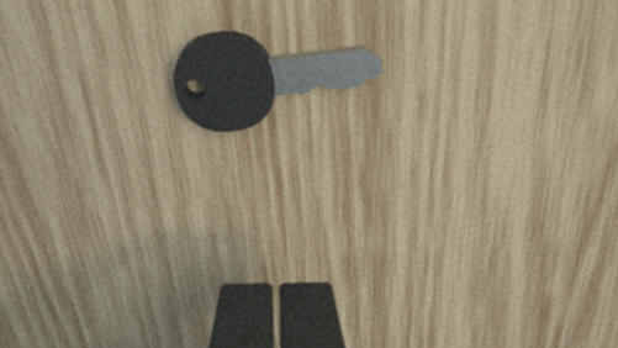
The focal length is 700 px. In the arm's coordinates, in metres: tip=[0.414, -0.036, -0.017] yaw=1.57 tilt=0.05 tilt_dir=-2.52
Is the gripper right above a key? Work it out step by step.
Key: pixel (258, 77)
Where the gripper would land: (279, 228)
Offset right in the picture: about -0.003 m
Offset up in the picture: about 0.037 m
Picture right, in the arm's axes = (cos(yaw), sin(yaw)) = (cos(1.57), sin(1.57)) = (0.001, 1.000)
Picture up, in the arm's axes = (-sin(yaw), cos(yaw)) = (-1.000, 0.001)
Move = offset right * picture right + offset up * picture up = -0.003 * (0.001, 1.000) + 0.037 * (-1.000, 0.001) = (-0.037, -0.003) m
New position = tip + move = (0.414, -0.036) + (-0.037, -0.003) = (0.377, -0.039) m
Length of the move = sqrt((-0.037)^2 + (-0.003)^2) = 0.037 m
Lined up (within 0.02 m)? 0.037 >= 0.02, so no
